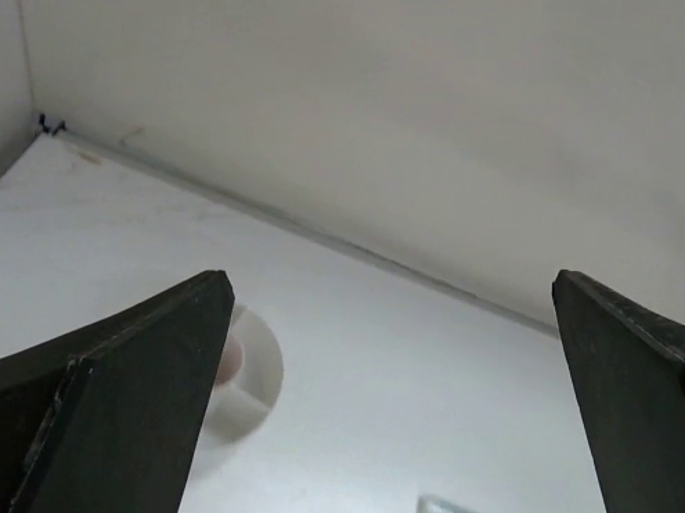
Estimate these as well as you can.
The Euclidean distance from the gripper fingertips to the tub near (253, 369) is 16 in.
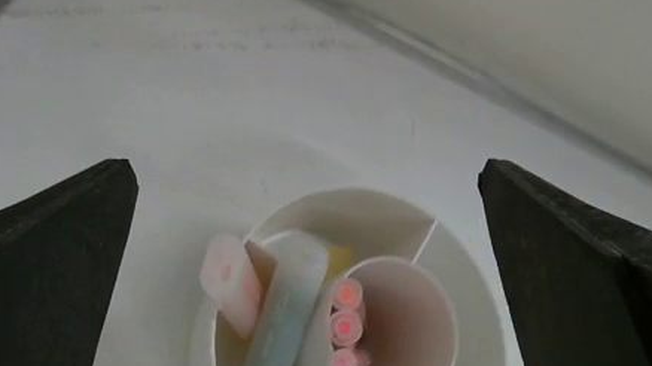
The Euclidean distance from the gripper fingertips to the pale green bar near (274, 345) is 5 in.
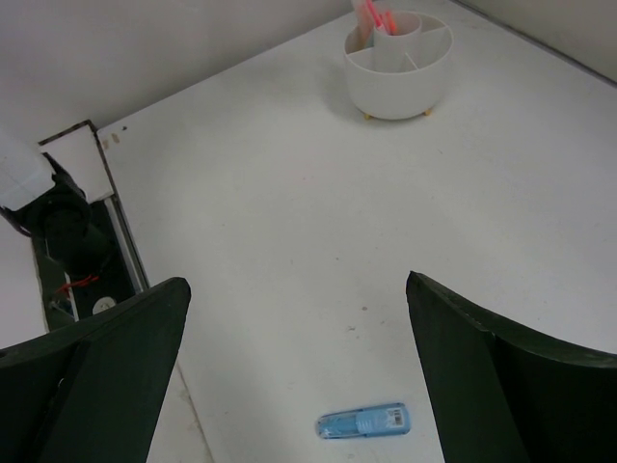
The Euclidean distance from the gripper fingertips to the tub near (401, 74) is 16 in.
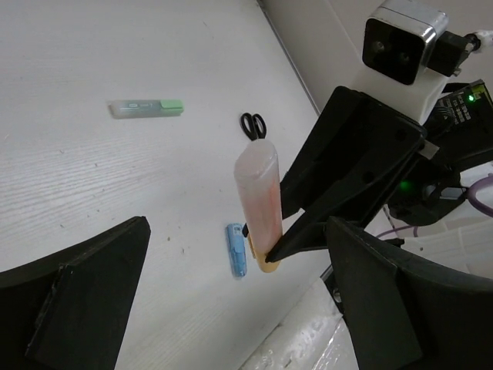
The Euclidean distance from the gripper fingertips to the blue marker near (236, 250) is 13 in.
